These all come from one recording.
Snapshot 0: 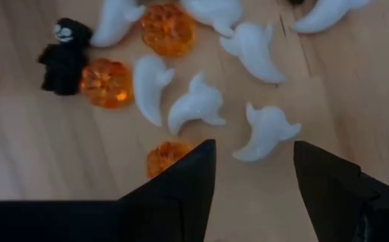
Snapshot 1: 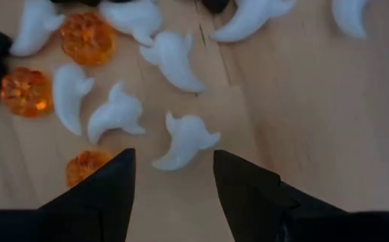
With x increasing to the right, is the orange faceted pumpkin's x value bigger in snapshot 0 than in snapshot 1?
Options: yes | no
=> yes
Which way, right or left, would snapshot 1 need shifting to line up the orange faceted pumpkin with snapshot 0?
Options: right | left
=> right
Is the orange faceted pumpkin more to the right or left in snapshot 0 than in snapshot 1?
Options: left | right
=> right
